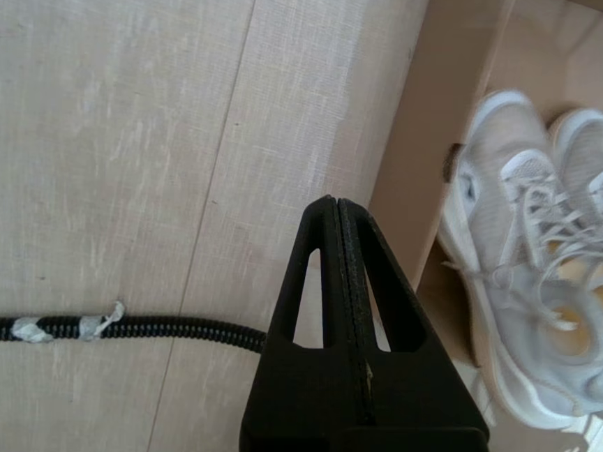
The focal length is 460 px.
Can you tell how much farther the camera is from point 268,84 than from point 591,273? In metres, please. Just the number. 0.054
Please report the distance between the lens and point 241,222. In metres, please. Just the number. 0.422
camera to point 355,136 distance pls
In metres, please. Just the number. 0.415
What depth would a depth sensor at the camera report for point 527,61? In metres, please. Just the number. 0.417
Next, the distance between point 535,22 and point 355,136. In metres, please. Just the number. 0.189
